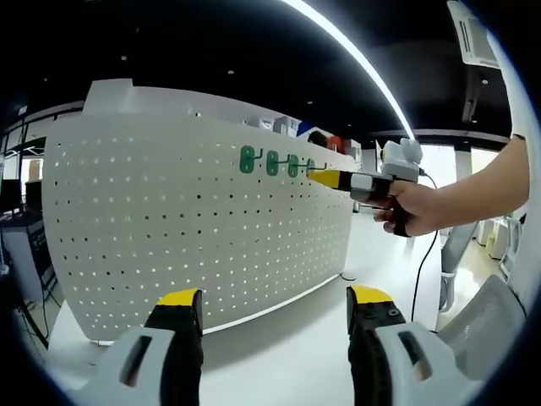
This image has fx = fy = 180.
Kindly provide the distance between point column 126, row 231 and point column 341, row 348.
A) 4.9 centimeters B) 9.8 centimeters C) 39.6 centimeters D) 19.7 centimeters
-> C
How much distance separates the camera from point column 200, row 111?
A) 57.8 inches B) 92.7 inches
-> B
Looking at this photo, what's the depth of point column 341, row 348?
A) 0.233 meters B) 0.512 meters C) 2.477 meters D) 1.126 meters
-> A
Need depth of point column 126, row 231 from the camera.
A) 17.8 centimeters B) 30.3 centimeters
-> A
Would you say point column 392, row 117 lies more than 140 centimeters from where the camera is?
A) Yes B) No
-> A
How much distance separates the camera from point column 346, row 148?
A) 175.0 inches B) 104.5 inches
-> A
